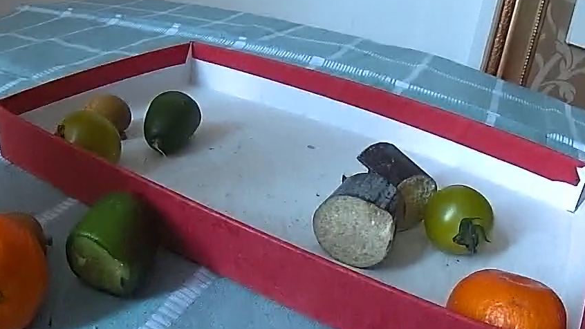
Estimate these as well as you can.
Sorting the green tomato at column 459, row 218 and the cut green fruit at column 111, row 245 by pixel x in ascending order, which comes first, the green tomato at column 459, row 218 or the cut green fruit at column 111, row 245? the cut green fruit
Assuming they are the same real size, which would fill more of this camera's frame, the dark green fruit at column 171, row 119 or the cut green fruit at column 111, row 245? the cut green fruit
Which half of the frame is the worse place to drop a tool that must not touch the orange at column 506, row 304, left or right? right
